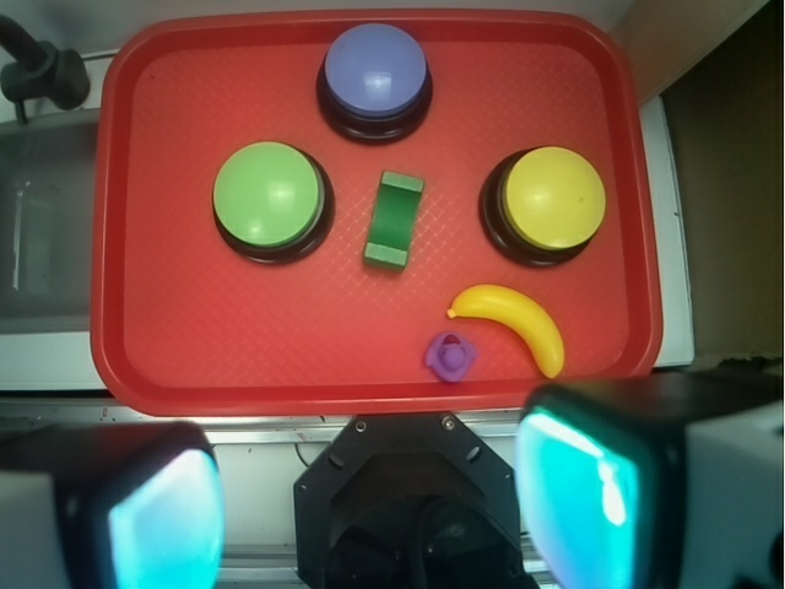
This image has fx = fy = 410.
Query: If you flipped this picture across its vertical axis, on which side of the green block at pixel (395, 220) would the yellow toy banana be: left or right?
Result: left
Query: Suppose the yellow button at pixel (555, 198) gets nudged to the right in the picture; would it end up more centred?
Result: no
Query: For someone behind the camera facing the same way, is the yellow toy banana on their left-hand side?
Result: no
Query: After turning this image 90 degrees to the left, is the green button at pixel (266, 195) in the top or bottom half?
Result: bottom
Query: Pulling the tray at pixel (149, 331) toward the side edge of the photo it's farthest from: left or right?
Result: right
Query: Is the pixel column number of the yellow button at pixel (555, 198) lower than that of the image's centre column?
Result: no
